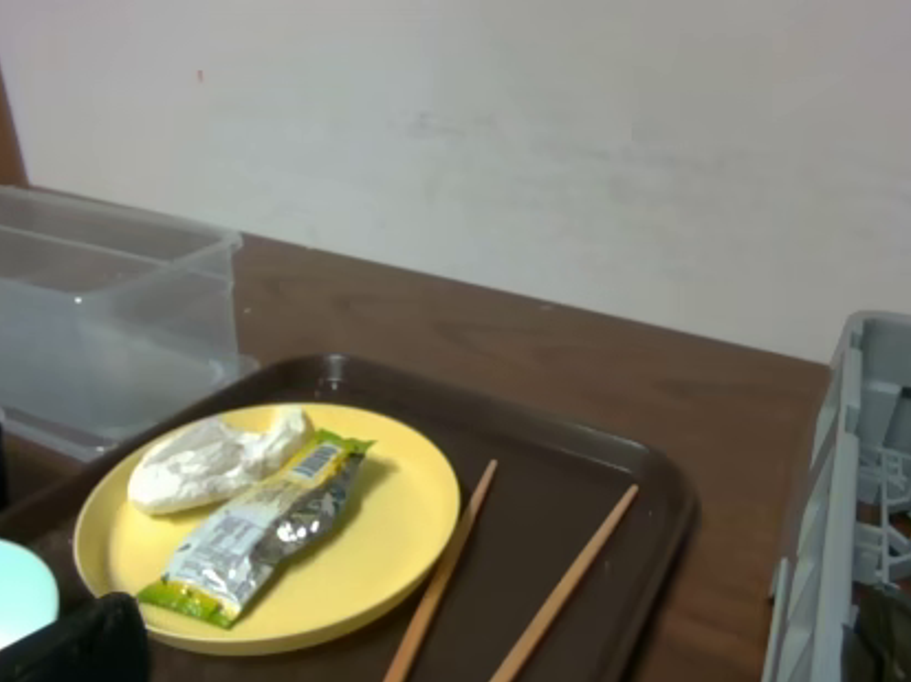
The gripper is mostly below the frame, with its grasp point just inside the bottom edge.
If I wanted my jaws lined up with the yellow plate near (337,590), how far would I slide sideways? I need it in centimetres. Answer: Roughly 6.8 centimetres to the left.
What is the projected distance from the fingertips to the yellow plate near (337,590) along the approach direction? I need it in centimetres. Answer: The yellow plate near (337,590) is 18.8 centimetres ahead.
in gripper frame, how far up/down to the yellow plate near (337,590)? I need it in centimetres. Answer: Shift 14.7 centimetres down.
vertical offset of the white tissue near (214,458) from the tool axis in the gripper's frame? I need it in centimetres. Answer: Move 11.7 centimetres down.
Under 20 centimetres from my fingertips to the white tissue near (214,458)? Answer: No.
